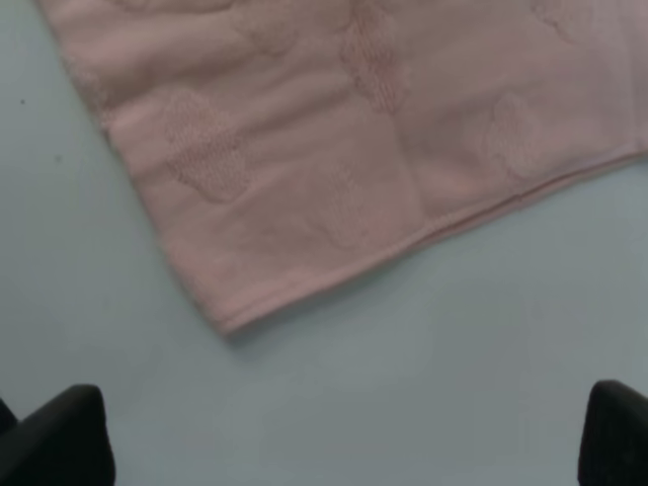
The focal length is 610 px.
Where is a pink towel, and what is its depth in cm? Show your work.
Position in the image: (302, 141)
Endpoints: (127, 166), (618, 166)
Apparent size = 618 - 127 = 491 px
True size ≈ 22.8 cm
Depth = focal length * true size / apparent size = 610 * 22.8 / 491 = 28.3 cm
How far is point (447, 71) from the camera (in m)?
0.277
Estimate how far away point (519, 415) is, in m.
0.324
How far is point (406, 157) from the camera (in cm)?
28.3
